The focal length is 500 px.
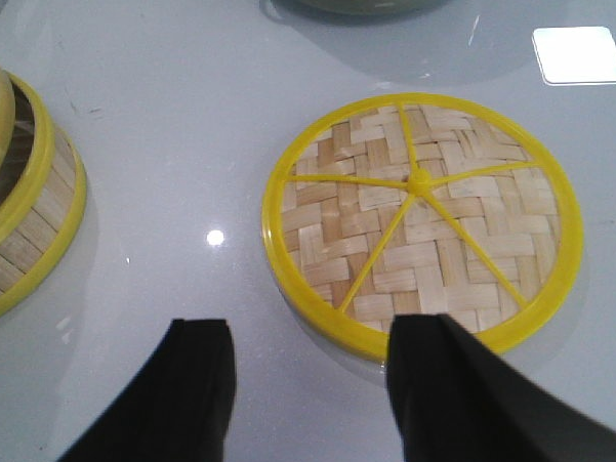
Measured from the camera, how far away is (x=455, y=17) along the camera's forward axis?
1.600 feet

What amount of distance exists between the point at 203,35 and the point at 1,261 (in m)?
0.289

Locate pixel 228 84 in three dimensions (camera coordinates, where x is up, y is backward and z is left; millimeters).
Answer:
(135, -461, 74)

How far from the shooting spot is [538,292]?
12.59 inches

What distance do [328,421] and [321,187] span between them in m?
0.155

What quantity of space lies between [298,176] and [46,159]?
17.6cm

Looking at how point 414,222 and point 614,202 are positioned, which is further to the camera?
point 614,202

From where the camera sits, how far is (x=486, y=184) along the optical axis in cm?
34.8

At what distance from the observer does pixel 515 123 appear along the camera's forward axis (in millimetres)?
392

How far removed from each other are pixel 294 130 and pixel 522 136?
178 millimetres

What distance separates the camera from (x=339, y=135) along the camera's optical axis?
1.281 feet

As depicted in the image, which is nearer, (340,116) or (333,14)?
(340,116)

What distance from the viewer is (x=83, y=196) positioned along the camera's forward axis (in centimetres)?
39.4

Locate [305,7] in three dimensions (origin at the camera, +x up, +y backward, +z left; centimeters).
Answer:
(22.7, -51.0, 0.2)

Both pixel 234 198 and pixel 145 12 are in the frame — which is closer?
pixel 234 198

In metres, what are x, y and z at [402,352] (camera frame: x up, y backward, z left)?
(-0.023, -0.096, -0.018)

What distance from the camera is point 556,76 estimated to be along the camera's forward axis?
440mm

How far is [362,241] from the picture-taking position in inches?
13.09

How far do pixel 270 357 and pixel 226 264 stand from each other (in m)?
0.076

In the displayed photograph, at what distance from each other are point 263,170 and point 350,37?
0.174 metres

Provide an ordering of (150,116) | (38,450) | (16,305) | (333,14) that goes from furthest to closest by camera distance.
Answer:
(333,14) → (150,116) → (16,305) → (38,450)

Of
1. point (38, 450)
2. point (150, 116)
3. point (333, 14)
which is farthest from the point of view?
point (333, 14)

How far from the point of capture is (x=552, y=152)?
40.0 centimetres
